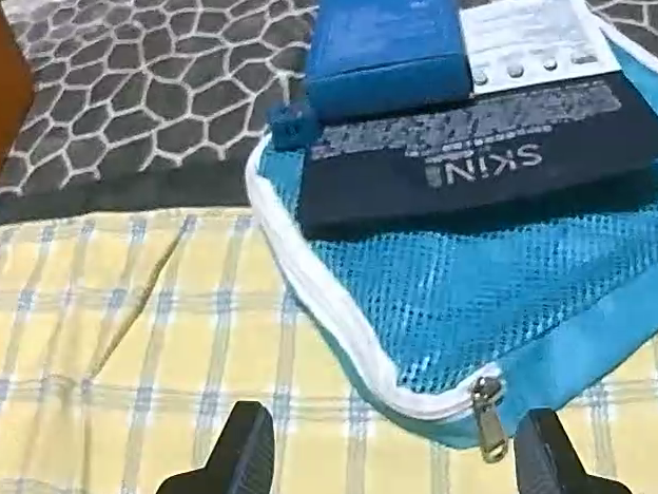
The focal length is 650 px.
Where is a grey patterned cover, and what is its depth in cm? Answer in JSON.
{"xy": [158, 60], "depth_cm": 39.2}
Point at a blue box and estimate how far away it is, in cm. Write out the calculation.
Pixel: (387, 51)
Edges: (311, 42), (459, 20)
Size in pixels = sqrt((459 - 311)^2 + (42 - 20)^2) = 150 px
Real size ≈ 7.4 cm
Distance = focal length * real size / size in pixels = 650 * 7.4 / 150 = 32.1 cm
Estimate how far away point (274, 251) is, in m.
0.270
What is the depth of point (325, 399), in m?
0.238
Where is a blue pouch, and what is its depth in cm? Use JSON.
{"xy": [463, 327], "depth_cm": 23.1}
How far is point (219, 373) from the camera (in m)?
0.249
